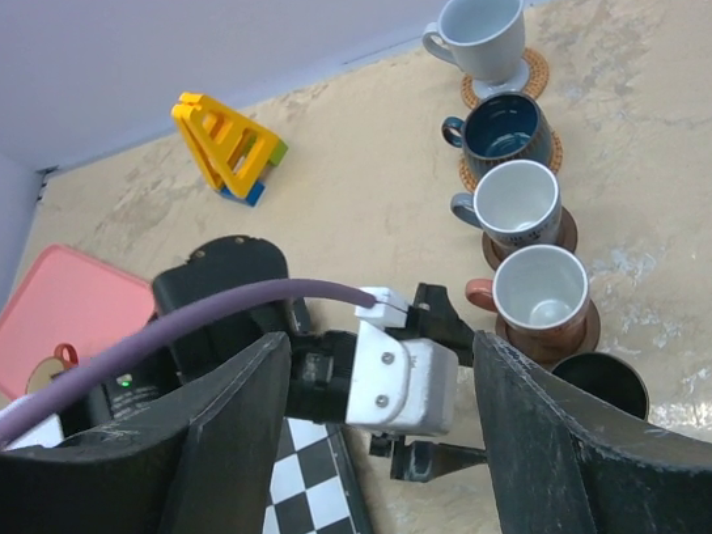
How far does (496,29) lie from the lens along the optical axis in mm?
538

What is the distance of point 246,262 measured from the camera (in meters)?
0.273

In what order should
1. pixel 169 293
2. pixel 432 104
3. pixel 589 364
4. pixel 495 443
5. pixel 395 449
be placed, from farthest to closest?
pixel 432 104
pixel 589 364
pixel 395 449
pixel 169 293
pixel 495 443

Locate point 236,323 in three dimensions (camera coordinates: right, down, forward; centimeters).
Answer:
(-6.0, 2.9, 26.2)

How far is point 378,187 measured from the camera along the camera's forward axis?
60.6 centimetres

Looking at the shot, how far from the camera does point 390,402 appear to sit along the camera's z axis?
23.0cm

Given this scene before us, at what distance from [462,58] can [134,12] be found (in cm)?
44.7

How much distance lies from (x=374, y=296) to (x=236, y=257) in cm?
8.2

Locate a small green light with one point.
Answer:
(122,381)

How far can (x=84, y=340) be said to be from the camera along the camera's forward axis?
724mm

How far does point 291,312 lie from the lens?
27.9 cm

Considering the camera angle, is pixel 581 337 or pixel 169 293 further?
pixel 581 337

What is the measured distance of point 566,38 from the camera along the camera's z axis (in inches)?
22.76

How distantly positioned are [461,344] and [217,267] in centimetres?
16.4

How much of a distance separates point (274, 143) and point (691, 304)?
19.98 inches

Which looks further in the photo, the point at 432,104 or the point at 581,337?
the point at 432,104

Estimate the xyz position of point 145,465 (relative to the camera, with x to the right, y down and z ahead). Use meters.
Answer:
(-0.026, 0.024, 0.063)

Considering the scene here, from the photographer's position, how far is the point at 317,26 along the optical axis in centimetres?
69.8

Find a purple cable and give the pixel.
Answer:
(216,313)
